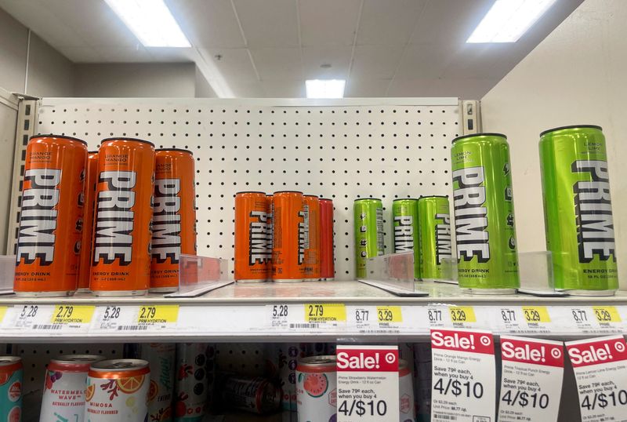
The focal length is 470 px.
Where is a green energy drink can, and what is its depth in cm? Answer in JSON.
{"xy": [578, 209], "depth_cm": 43.6}
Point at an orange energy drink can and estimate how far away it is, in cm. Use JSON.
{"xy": [51, 216], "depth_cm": 46.0}
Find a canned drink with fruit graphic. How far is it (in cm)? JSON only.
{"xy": [66, 387], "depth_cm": 46.7}
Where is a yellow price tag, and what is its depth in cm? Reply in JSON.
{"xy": [72, 314], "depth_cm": 41.4}
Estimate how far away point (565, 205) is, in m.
0.442
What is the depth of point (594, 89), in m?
0.527
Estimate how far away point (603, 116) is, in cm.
51.6
